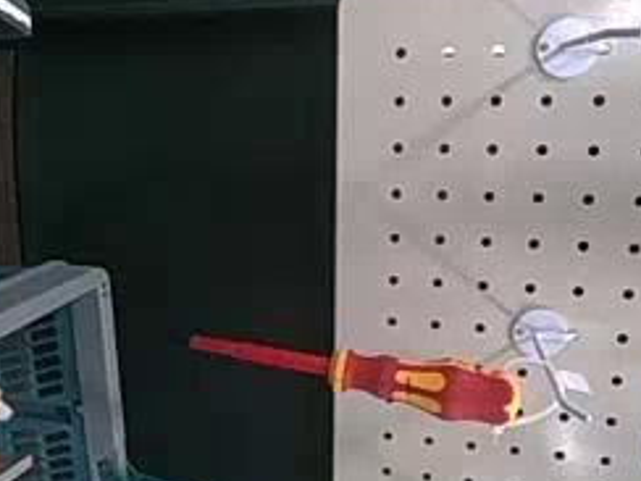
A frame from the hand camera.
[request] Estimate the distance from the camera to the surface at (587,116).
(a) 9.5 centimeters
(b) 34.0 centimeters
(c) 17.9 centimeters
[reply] (b)
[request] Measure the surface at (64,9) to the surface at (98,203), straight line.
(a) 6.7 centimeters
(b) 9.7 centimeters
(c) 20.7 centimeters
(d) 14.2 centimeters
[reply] (d)
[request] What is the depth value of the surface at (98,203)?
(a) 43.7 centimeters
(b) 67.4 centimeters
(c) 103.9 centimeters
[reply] (a)
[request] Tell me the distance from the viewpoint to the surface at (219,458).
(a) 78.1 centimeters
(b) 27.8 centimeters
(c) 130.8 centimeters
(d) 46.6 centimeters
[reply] (d)
